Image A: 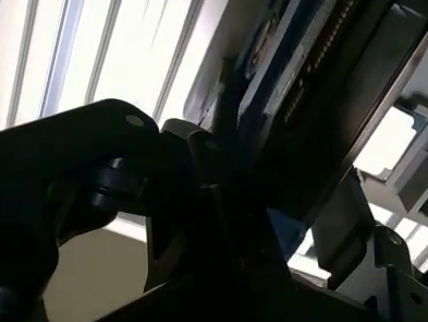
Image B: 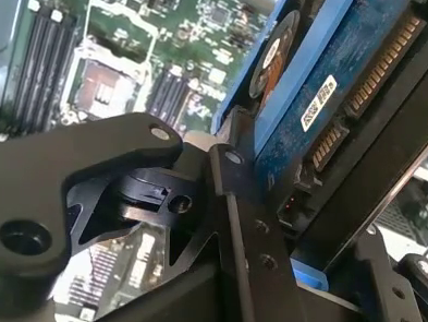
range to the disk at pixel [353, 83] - 4 inches
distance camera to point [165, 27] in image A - 10 inches
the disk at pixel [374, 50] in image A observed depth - 3 inches
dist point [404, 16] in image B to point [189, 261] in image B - 3 inches
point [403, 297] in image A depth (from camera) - 3 inches
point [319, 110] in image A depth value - 4 inches
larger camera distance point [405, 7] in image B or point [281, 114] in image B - point [281, 114] in image B
